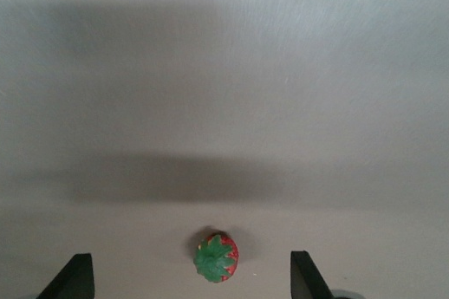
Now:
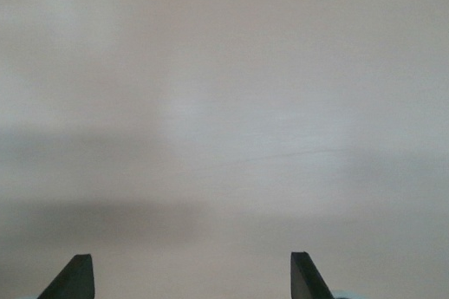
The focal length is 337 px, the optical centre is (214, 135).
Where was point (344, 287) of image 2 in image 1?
[230, 88]
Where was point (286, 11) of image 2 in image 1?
out of view
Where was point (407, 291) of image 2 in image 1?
[349, 99]
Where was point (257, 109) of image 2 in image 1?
out of view
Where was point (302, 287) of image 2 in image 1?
on the gripper
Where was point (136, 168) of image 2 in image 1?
out of view
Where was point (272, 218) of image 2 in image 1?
out of view
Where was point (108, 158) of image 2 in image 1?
out of view
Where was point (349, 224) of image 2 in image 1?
out of view
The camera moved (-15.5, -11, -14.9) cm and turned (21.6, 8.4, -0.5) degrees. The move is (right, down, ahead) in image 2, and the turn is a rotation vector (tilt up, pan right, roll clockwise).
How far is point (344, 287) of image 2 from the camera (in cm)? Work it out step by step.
Same point in image 1: (230, 88)
Lens distortion: small
Corrected for the turn = (230, 88) rotated by (-21.6, -8.4, 0.5) degrees = (180, 217)
Disparity in x = 180 - 344 = -164 px
Pixels from centre = 180 - 214 = -34 px
Depth = (focal length * move right - pixels from centre * move ahead) / disparity = (337 * (-15.5) - (-34) * (-14.9)) / (-164) = (-5223.5 - 506.6) / (-164) = -5730.1 / (-164) = 34.9 cm
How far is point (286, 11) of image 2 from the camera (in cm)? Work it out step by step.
Same point in image 1: out of view, so can't triangulate
Depth by eye: about 34.3 cm
